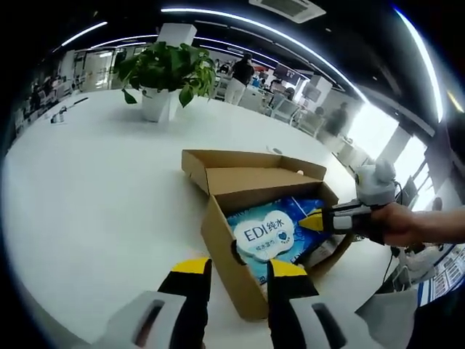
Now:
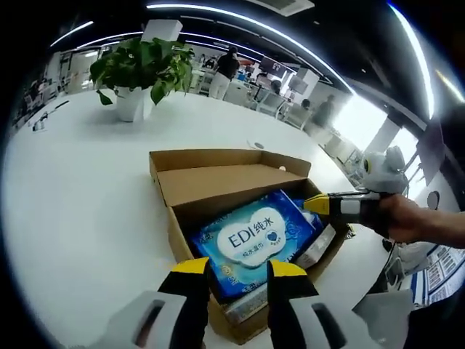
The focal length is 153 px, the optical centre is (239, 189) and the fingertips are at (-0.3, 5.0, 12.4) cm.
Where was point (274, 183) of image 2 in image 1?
[294, 184]
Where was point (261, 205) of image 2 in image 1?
[273, 207]
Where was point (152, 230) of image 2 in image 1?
[184, 221]
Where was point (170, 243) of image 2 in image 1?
[202, 234]
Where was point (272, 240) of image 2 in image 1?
[282, 239]
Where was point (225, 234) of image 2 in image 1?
[241, 228]
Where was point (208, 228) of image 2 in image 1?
[228, 221]
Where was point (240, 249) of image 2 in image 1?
[254, 243]
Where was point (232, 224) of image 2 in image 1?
[247, 220]
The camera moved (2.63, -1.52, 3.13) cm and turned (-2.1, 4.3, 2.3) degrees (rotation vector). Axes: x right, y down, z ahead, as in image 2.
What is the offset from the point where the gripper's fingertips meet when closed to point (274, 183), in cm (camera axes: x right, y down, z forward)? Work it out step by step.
In image 1: (294, 184)
Lens distortion: small
Without the rotation = (294, 184) rotated by (2.1, -4.3, -2.3) degrees = (281, 177)
Disparity in x = 281 - 274 = 7 px, too small to triangulate
Depth by eye ≈ 25.5 cm
Right of the camera = (x - centre x) * depth / focal length = (274 - 239) * 25.5 / 153 = 5.8 cm
Down from the camera = (y - centre y) * depth / focal length = (183 - 189) * 25.5 / 153 = -1.0 cm
Offset = (right, down, depth) - fingertips = (5.8, -1.0, 25.5) - (-0.3, 5.0, 12.4) = (6.1, -6.0, 13.1) cm
Would closing now pinch that exact spot? no
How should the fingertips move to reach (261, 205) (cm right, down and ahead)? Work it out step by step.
In image 1: (273, 207)
Lens distortion: too large to triangulate
Depth by eye ≈ 24.8 cm
Right of the camera = (x - centre x) * depth / focal length = (261 - 239) * 24.8 / 153 = 3.6 cm
Down from the camera = (y - centre y) * depth / focal length = (205 - 189) * 24.8 / 153 = 2.6 cm
Offset = (right, down, depth) - fingertips = (3.6, 2.6, 24.8) - (-0.3, 5.0, 12.4) = (3.9, -2.4, 12.4) cm
Would closing now pinch that exact spot? no
